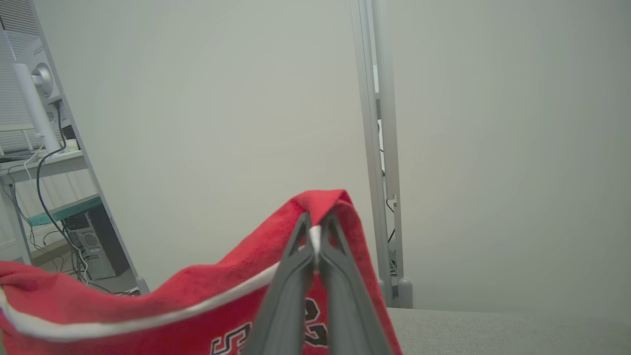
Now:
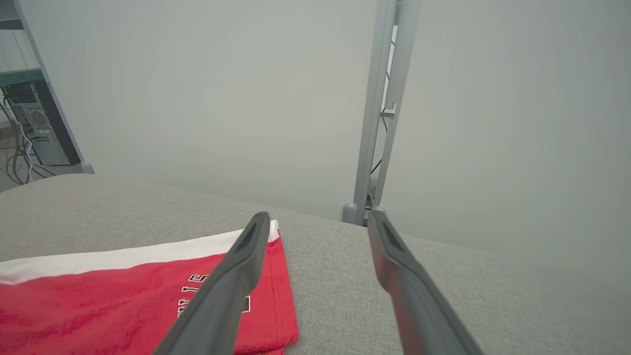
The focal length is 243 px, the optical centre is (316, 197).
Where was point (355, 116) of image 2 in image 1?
[364, 206]
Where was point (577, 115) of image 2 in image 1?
[548, 176]
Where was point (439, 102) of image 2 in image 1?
[430, 186]
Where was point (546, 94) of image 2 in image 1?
[516, 166]
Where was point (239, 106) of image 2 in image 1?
[268, 213]
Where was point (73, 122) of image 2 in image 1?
[127, 242]
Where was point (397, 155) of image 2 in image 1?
[407, 231]
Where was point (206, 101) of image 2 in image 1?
[241, 213]
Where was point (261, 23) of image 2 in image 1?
[279, 153]
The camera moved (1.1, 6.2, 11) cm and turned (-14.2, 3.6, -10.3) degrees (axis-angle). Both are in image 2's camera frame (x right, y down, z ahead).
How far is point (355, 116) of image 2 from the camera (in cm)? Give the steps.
Same point in image 1: (364, 206)
Lens distortion: small
Without the rotation = (364, 206) rotated by (14.2, -3.6, 10.3) degrees = (352, 153)
Shift in y = 153 − 116 = 37 px
Pixels from centre = 153 − 197 = -44 px
Depth = (focal length × move down − pixels from centre × move ahead) ÷ shift = (243 × 6.2 − (-44) × 11) ÷ 37 = (1506.6 − (-484)) ÷ 37 = 1990.6 ÷ 37 = 53.8 cm
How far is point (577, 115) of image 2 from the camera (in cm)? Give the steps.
Same point in image 1: (548, 176)
Lens distortion: too large to triangulate
Depth by eye ≈ 41.5 cm
